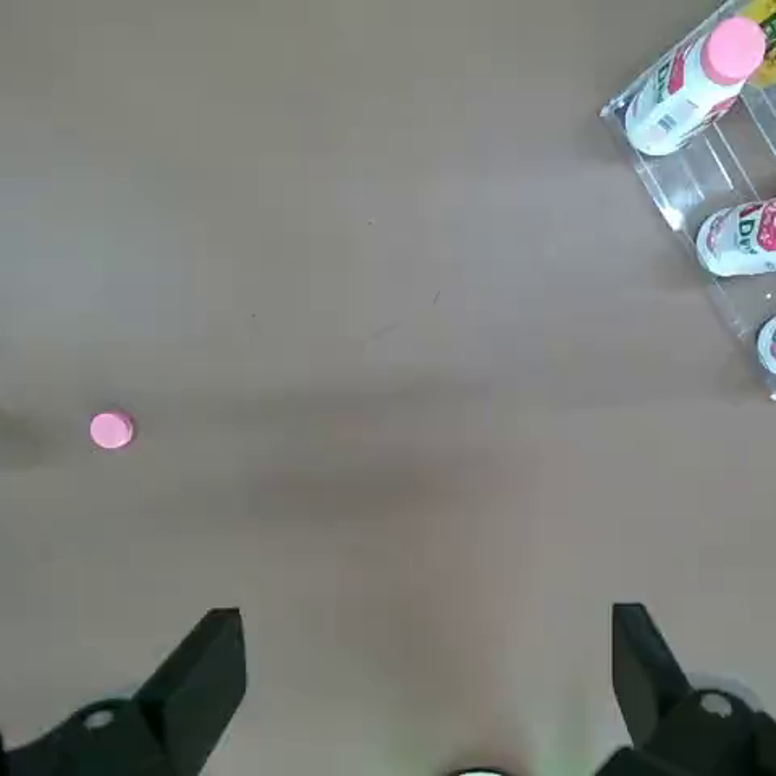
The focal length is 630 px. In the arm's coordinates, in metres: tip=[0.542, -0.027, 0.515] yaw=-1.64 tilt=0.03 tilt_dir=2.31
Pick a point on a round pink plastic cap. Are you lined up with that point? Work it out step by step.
Round pink plastic cap: pixel (736, 44)
Going straight down, the gripper lands at: (471, 376)
Error right in the image ≈ 0.184 m
Error up in the image ≈ 0.248 m
Image right, in the arm's axes = (cos(yaw), sin(yaw)) = (cos(-1.64), sin(-1.64)) = (-0.069, -0.998)
Image up, in the arm's axes = (-sin(yaw), cos(yaw)) = (0.998, -0.069)
Move = error right * image right + error up * image up = 0.184 * (-0.069, -0.998) + 0.248 * (0.998, -0.069) = (0.235, -0.201) m
New position = tip + move = (0.542, -0.027) + (0.235, -0.201) = (0.777, -0.228) m
Distance to move = sqrt(0.235^2 + (-0.201)^2) = 0.309 m
Lined up (within 0.02 m)? 0.309 >= 0.02, so no
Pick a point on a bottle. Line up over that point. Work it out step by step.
Bottle: pixel (689, 89)
Going straight down, the gripper lands at: (471, 376)
Error right in the image ≈ 0.166 m
Error up in the image ≈ 0.232 m
Image right, in the arm's axes = (cos(yaw), sin(yaw)) = (cos(-1.64), sin(-1.64)) = (-0.069, -0.998)
Image up, in the arm's axes = (-sin(yaw), cos(yaw)) = (0.998, -0.069)
Move = error right * image right + error up * image up = 0.166 * (-0.069, -0.998) + 0.232 * (0.998, -0.069) = (0.220, -0.182) m
New position = tip + move = (0.542, -0.027) + (0.220, -0.182) = (0.762, -0.209) m
Distance to move = sqrt(0.220^2 + (-0.182)^2) = 0.286 m
Lined up before the move (within 0.02 m)? 0.286 >= 0.02, so no
